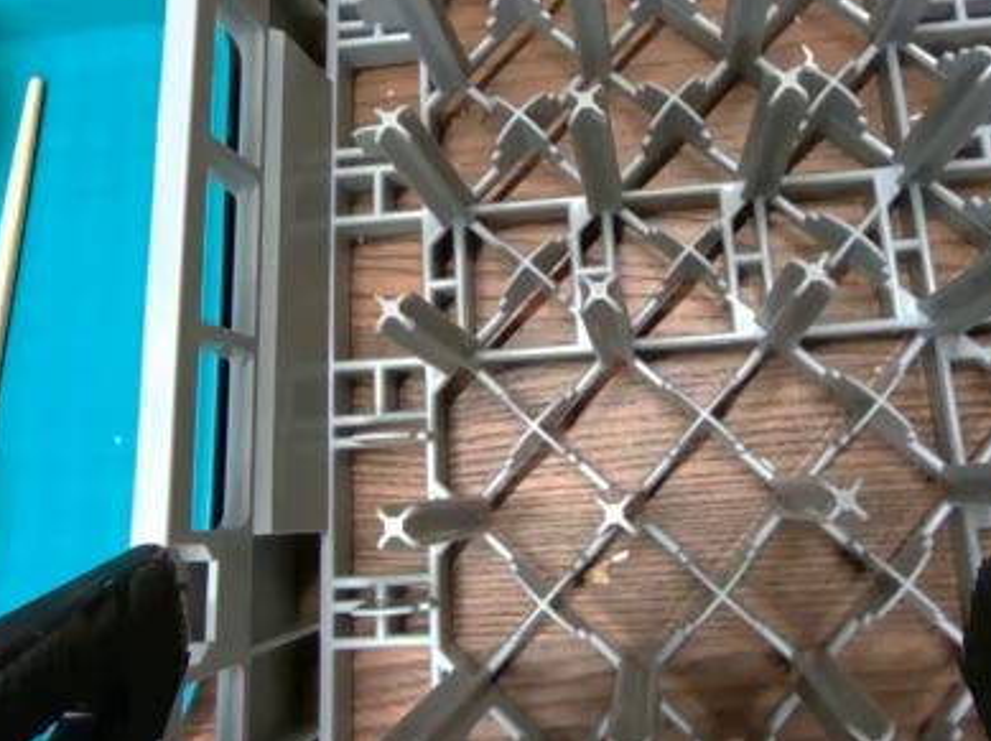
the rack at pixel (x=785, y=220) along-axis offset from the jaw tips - 20.2 centimeters
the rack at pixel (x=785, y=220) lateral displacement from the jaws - Right by 7.3 centimeters
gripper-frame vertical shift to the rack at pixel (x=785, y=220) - Down by 2.6 centimeters
